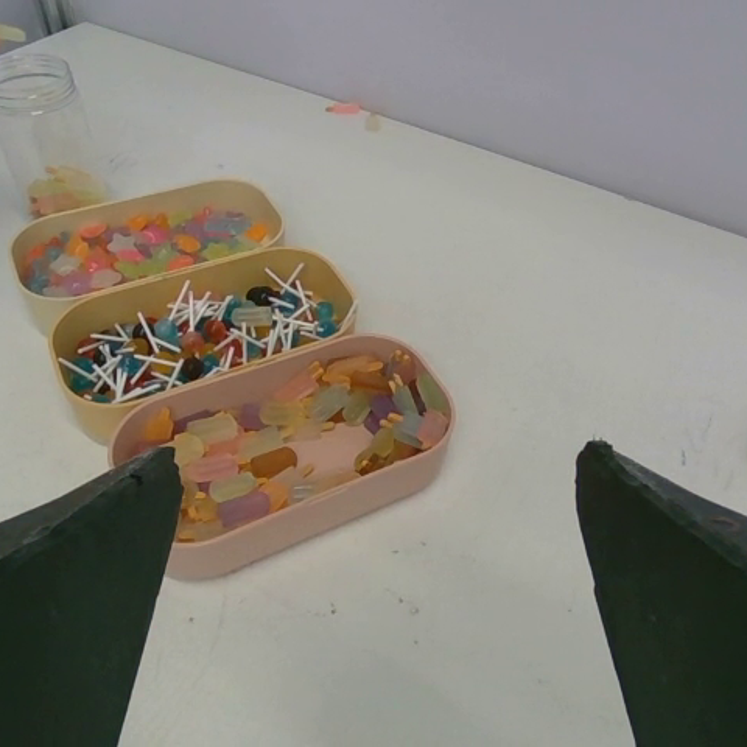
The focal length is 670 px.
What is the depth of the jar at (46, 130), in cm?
48.6
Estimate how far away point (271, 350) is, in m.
0.435
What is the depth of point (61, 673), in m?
0.092
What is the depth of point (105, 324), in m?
0.445
